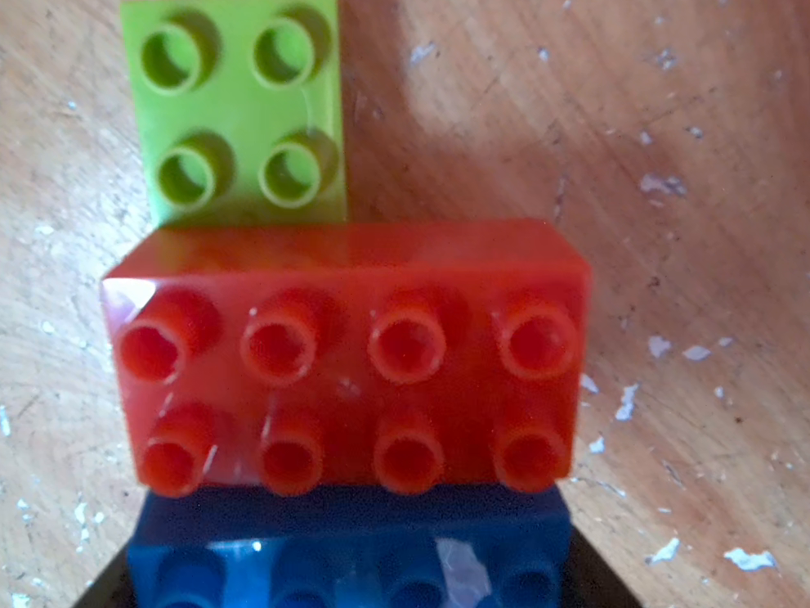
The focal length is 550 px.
The lime brick near <236, 61> lies roughly 7.9 centimetres from the fingertips.
